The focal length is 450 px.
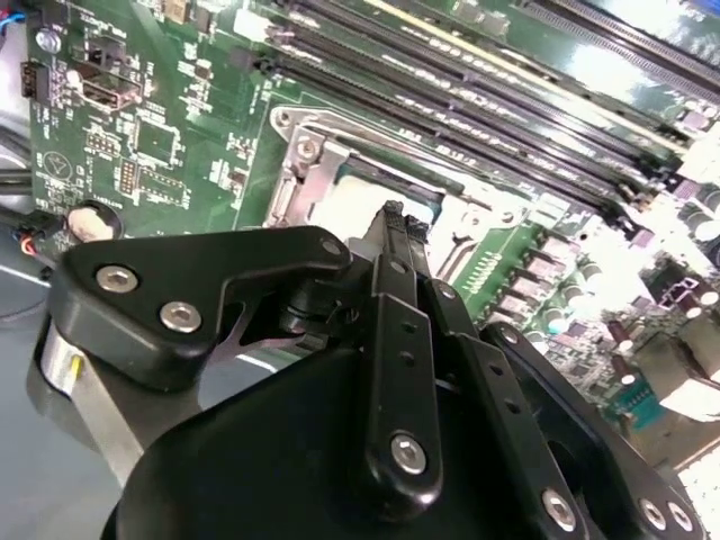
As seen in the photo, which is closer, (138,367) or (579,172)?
(138,367)

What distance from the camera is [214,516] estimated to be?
5.2cm

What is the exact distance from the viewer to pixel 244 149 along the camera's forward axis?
0.173m

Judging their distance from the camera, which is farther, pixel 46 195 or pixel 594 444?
pixel 46 195

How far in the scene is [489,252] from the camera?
18.6 cm

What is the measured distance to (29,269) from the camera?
0.215m

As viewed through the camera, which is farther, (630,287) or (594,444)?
(630,287)

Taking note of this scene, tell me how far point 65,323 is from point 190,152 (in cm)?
12.2

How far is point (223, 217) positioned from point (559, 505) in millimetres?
164

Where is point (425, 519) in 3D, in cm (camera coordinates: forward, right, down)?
(6.3, 1.0, 3.6)

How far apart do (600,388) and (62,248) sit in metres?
0.271

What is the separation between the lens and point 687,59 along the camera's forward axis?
5.19 inches

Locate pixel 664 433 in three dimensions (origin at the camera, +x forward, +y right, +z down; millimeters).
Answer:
(203, 141, 76)

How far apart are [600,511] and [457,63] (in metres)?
0.130

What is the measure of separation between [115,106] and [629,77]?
17.5 cm

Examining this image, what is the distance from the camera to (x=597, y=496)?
0.275 feet

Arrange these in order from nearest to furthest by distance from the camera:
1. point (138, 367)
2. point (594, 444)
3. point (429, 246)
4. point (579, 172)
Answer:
point (138, 367), point (594, 444), point (579, 172), point (429, 246)

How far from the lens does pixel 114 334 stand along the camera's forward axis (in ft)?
0.221

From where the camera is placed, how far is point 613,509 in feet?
0.260

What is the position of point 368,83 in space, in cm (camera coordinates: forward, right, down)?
(15.3, 0.4, -6.3)

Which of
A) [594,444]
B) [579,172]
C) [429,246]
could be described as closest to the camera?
[594,444]

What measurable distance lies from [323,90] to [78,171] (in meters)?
0.113

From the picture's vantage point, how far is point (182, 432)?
6.0cm
